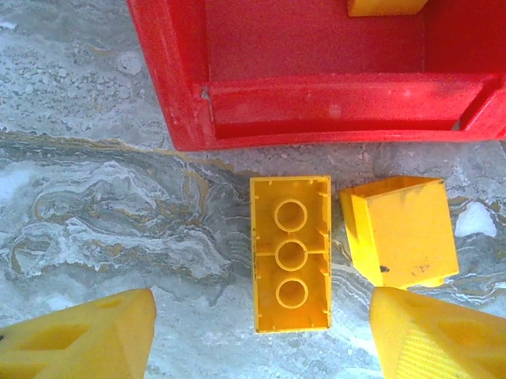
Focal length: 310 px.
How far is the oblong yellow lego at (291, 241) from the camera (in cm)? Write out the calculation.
Real size ≈ 6.3 cm
Edge pixels: (289, 177), (295, 330)
Apparent size = √((295 − 289)² + (330 − 177)²) = 153 px
Distance from the camera = focal length × real size ÷ apparent size = 310 × 6.3 ÷ 153 = 12.8 cm
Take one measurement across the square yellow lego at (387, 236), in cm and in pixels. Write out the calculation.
Real size ≈ 4.3 cm
Edge pixels: (349, 244), (451, 224)
Apparent size = √((451 − 349)² + (244 − 224)²) = 104 px
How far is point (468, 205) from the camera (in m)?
0.150
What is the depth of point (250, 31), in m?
0.134
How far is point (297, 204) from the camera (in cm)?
12.6
